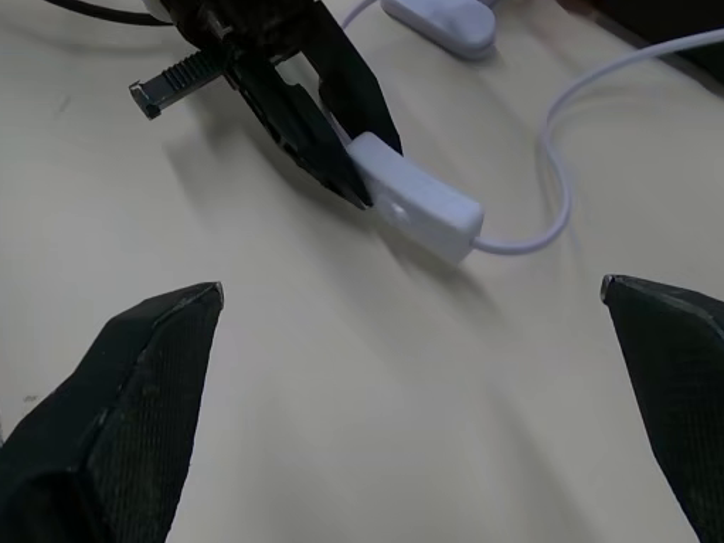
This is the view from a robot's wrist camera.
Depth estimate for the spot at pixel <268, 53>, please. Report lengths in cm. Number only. 20.8
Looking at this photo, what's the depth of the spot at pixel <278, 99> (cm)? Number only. 20.3
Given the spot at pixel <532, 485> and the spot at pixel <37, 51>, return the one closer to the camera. spot at pixel <532, 485>
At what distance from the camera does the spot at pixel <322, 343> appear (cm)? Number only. 20.6
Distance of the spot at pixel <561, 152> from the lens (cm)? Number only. 27.1
